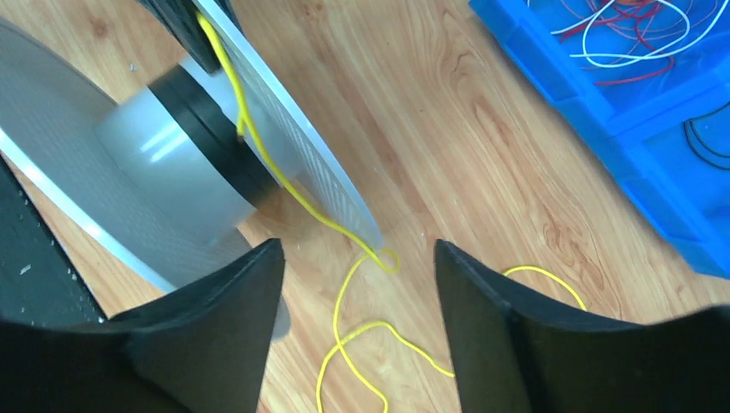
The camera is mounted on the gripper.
**Question:** right shift needed to reach the blue bin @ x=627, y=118? Answer in JSON.
**Answer:** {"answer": true}

**Question:** does the white perforated spool @ x=305, y=138 fall within 0.96 in of gripper tips
Answer in JSON.
**Answer:** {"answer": false}

**Question:** For this image, determine the depth of the blue bin. In inches, please. Answer in JSON.
**Answer:** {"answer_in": 10}

